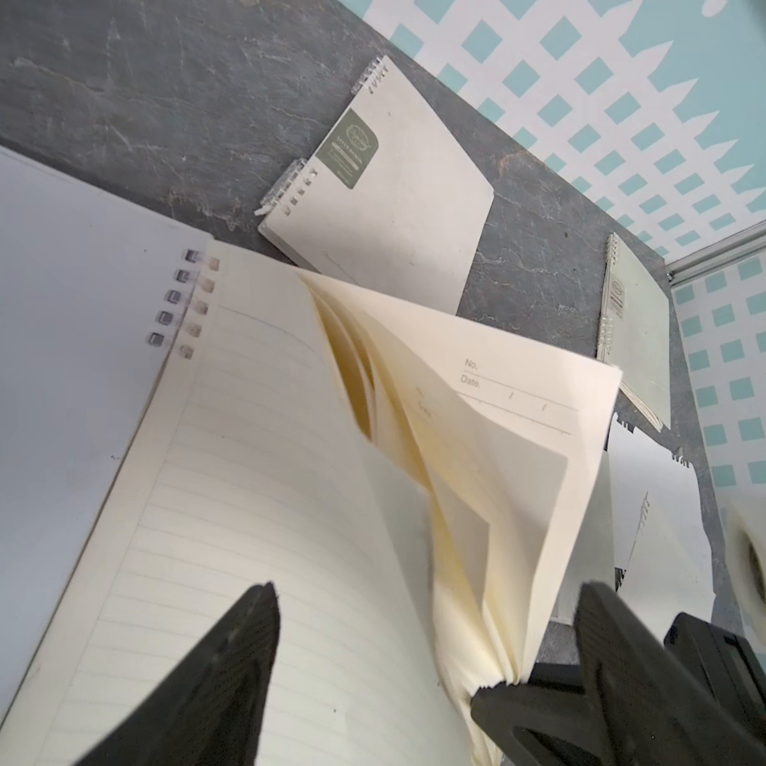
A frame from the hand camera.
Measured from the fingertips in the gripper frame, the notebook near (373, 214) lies 34 mm to the left, 43 mm up and 270 mm forward.
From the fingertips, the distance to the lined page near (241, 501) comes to 150 mm.
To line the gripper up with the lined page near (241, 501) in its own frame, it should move 90 mm to the left and 64 mm down.
